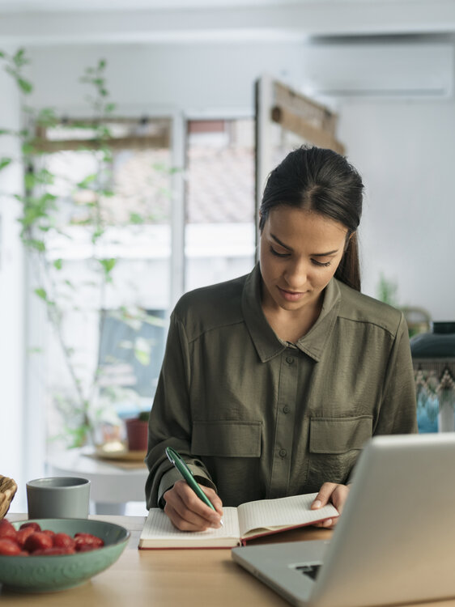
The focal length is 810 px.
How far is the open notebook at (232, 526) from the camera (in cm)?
117.9
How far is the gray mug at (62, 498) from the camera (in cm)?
111.4
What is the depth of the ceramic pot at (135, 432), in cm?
324.2
